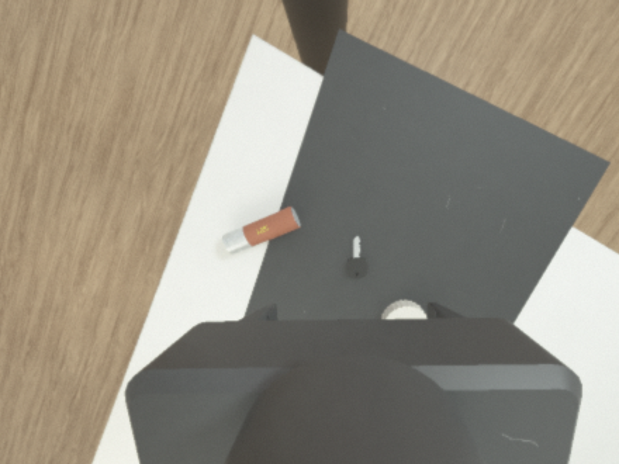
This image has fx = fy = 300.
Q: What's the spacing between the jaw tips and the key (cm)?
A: 13.1 cm
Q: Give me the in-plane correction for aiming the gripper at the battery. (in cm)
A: 8.2 cm left, 3.6 cm up
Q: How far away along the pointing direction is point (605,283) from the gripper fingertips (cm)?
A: 14.6 cm
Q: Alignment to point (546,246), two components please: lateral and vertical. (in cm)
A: 20.1 cm right, 1.7 cm up
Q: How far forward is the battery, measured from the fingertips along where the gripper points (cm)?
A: 10.9 cm
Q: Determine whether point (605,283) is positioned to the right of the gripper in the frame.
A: yes
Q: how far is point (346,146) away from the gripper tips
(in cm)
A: 17.0 cm
